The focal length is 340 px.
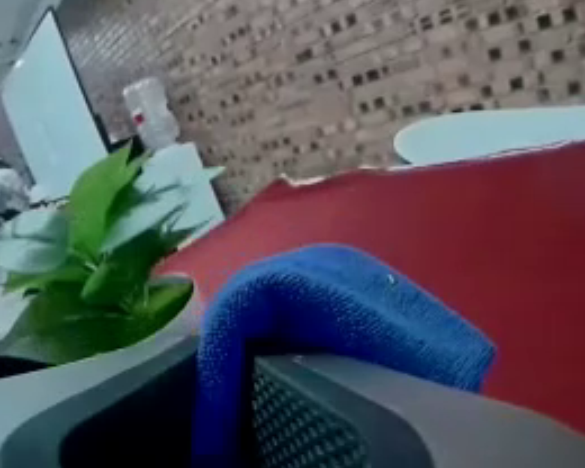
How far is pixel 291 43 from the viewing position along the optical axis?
155.9 centimetres

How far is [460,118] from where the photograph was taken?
1.263 m

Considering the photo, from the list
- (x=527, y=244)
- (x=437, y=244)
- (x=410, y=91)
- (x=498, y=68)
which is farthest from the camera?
(x=410, y=91)

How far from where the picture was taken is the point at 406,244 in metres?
0.393

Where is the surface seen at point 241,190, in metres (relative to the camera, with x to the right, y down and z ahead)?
(-0.340, -0.294, 2.296)

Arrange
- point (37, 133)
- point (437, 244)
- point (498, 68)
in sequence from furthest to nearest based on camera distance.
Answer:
1. point (37, 133)
2. point (498, 68)
3. point (437, 244)

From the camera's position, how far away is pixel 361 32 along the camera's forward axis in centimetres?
136.9

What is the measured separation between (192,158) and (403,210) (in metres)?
1.955

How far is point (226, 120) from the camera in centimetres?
205.1

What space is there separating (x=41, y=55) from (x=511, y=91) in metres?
2.316

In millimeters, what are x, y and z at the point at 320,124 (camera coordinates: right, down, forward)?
(158, -561, 1732)

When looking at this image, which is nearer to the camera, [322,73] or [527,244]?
[527,244]

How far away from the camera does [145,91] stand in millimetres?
1953

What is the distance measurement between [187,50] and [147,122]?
0.553 metres

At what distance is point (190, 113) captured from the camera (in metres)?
2.190

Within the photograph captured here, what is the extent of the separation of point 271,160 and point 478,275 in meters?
1.813

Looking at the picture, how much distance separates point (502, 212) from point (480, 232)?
0.045m

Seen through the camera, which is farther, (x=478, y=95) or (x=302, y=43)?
(x=302, y=43)

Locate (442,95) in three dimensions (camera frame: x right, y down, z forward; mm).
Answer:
(656, -560, 1360)

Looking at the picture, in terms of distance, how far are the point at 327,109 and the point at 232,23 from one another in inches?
28.87

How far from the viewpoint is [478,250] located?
337 millimetres

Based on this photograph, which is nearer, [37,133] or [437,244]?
[437,244]

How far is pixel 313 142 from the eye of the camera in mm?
1812
